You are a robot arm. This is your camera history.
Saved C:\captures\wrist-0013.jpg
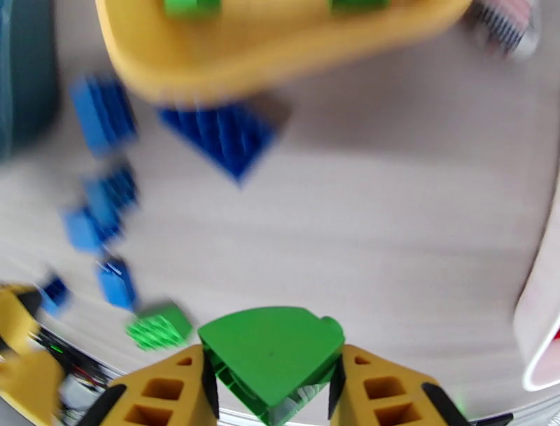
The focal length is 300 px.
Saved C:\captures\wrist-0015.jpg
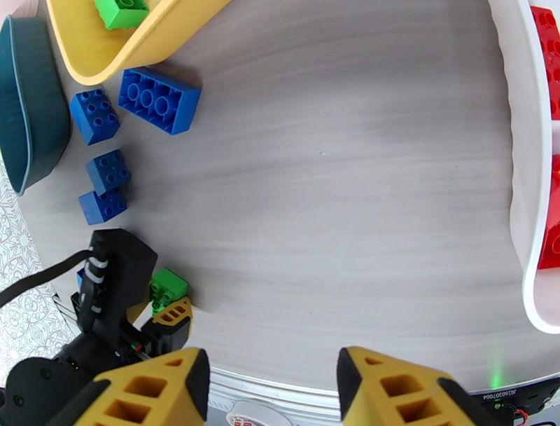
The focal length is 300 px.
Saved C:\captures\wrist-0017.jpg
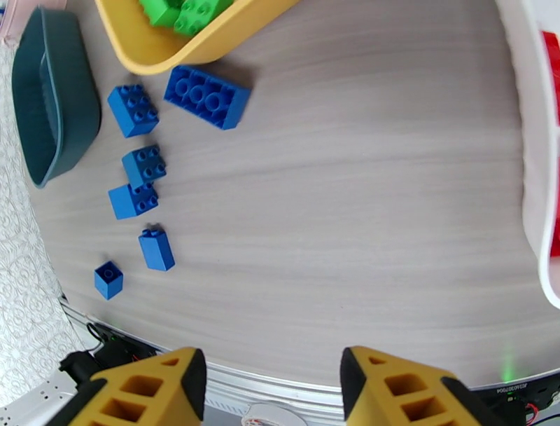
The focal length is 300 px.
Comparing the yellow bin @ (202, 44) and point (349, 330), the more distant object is point (349, 330).
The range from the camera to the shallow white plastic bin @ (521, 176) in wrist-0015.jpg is 5 inches.
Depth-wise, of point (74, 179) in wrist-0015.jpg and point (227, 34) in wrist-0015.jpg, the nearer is point (227, 34) in wrist-0015.jpg.
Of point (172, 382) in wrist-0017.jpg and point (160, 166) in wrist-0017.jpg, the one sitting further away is point (160, 166) in wrist-0017.jpg.
